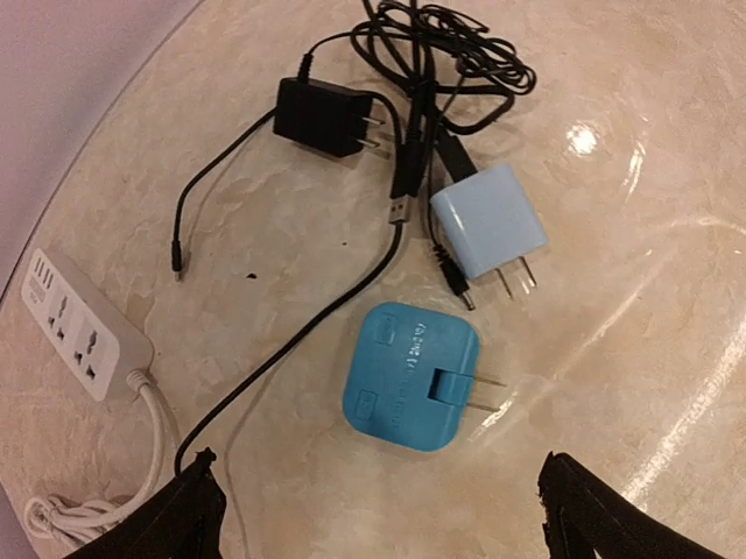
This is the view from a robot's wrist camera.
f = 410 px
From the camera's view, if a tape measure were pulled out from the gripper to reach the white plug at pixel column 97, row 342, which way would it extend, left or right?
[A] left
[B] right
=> A
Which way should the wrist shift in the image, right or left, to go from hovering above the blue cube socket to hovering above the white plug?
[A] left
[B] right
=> A
